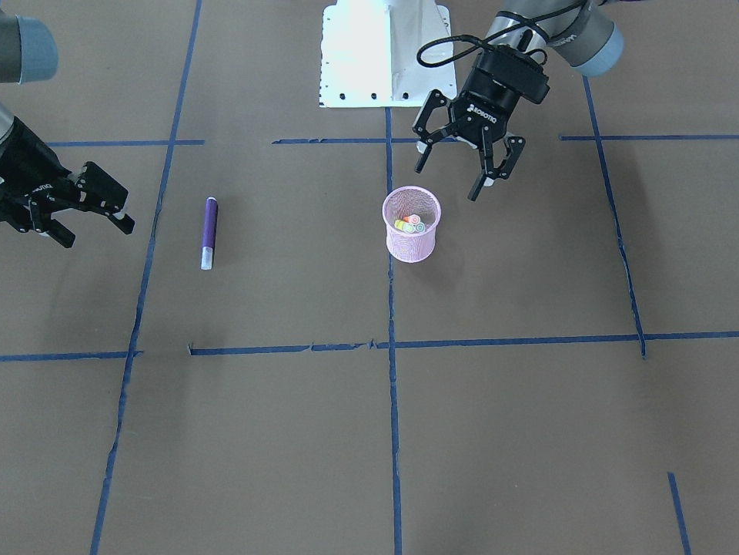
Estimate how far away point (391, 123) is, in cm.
101.2
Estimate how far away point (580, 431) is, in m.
0.791
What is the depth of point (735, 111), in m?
1.066
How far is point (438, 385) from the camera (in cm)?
81.1
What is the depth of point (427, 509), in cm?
74.0
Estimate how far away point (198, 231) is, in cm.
90.0
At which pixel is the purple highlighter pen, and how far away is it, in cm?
(211, 213), 90.9 cm
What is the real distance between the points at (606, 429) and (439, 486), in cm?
26.2
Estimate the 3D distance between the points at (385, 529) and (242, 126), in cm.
74.0
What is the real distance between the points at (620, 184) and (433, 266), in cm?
38.6
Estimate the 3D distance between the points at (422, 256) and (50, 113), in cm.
74.8
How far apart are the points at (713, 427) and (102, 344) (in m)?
0.939
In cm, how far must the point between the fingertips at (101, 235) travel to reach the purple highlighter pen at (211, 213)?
22.3
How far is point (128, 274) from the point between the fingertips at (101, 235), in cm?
17.8
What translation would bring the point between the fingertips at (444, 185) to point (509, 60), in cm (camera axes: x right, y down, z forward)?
7.0, -11.9, -12.0
